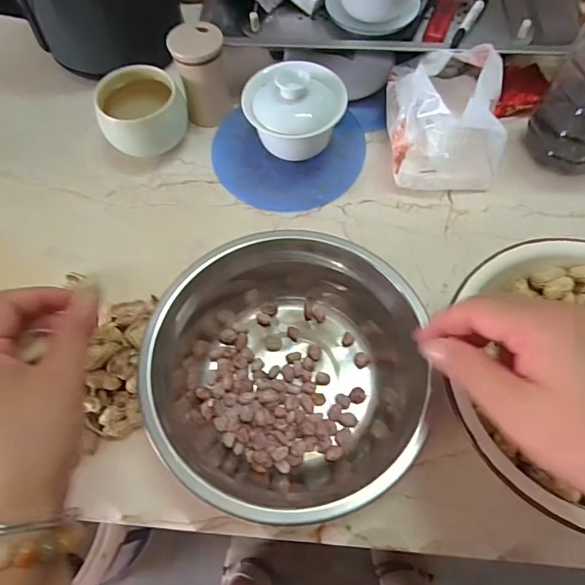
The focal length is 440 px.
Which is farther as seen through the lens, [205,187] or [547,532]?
[205,187]

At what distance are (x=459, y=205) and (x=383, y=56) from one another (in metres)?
0.196

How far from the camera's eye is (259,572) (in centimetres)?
62.6

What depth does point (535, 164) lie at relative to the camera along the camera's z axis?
0.432m

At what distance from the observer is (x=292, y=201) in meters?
0.423

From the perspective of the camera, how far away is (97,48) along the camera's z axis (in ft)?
1.548

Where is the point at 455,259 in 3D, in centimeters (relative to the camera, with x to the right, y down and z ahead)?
(14.4, -2.9, 39.1)

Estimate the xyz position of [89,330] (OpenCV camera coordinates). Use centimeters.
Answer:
(-11.7, 2.2, 25.4)

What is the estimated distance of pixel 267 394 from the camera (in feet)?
1.078

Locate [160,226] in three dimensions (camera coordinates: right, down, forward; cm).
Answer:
(-12.5, -6.2, 41.4)

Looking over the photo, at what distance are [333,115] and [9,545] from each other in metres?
0.374

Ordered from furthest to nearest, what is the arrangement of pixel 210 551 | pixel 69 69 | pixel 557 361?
pixel 210 551, pixel 69 69, pixel 557 361

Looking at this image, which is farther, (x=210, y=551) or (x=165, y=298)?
(x=210, y=551)

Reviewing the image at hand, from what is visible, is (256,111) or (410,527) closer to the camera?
(410,527)

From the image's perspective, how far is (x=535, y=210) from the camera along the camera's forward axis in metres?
0.416

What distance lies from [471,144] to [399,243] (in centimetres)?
10.7

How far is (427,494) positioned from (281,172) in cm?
31.1

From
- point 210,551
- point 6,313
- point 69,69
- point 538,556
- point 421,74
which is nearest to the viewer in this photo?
point 6,313

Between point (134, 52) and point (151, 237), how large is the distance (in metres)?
0.224

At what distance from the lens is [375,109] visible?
1.547 feet

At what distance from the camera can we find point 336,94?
40.0 centimetres

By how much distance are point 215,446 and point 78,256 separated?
0.715ft

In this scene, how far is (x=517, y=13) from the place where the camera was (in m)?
0.490
